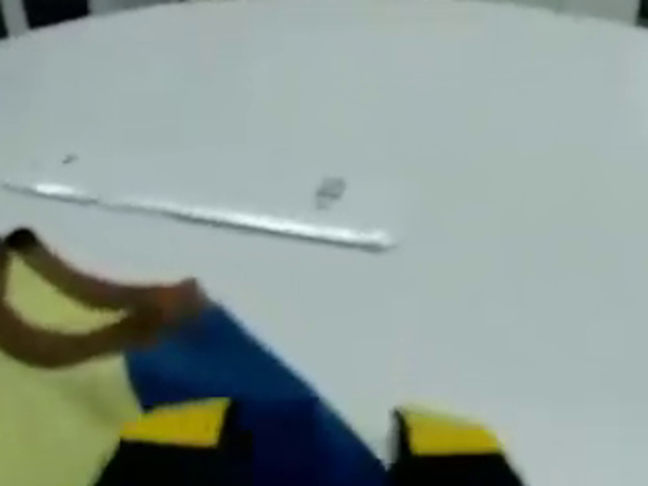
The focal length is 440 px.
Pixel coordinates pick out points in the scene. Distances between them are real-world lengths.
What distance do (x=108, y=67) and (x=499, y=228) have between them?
49.4cm

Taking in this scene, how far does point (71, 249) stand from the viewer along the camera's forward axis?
0.212m

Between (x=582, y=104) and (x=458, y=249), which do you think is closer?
(x=458, y=249)

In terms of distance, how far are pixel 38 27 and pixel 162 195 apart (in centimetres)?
261.4

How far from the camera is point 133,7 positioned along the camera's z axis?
2.257 m

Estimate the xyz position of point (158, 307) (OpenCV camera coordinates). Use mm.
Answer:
(-68, 28, 170)

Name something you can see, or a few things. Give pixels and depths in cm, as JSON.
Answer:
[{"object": "blue sleeve", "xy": [266, 396], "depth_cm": 13.6}]

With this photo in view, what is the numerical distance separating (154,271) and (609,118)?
0.350 metres

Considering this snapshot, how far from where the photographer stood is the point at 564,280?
0.581ft

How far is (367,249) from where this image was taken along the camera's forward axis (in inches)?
7.97

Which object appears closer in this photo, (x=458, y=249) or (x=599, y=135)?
(x=458, y=249)

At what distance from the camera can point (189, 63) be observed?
43.8cm

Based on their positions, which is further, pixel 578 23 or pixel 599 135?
pixel 578 23

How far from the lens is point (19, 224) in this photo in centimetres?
23.2

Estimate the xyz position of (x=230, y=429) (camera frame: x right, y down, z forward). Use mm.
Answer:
(-22, 46, 98)

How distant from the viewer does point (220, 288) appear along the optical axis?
18.8 centimetres

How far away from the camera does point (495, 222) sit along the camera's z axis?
21.0 centimetres

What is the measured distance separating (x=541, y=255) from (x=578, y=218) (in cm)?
4.3
